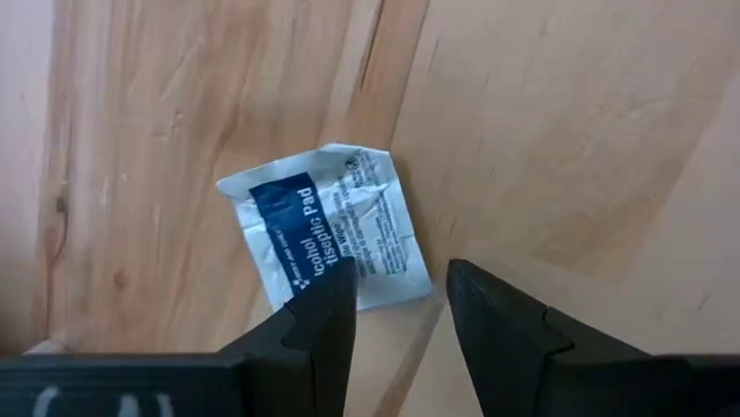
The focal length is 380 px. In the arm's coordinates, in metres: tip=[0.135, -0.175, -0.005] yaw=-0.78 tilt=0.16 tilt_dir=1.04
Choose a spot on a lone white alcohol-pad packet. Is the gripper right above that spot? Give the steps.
Lone white alcohol-pad packet: at (330, 236)
Going straight down, the gripper lands at: (406, 271)
Gap right in the picture ≈ -0.024 m
Gap up in the picture ≈ 0.010 m
Picture right, in the arm's axes = (cos(yaw), sin(yaw)) = (cos(-0.78), sin(-0.78)) = (0.711, -0.703)
Picture up, in the arm's axes = (-sin(yaw), cos(yaw)) = (0.703, 0.711)
Move = gap right × picture right + gap up × picture up = -0.024 × (0.711, -0.703) + 0.010 × (0.703, 0.711) = (-0.010, 0.024) m
Goal = tip + move = (0.135, -0.175) + (-0.010, 0.024) = (0.125, -0.151) m
Length of the move = √((-0.010)² + 0.024²) = 0.026 m
Lined up (within 0.02 m)? 0.026 ≥ 0.02, so no
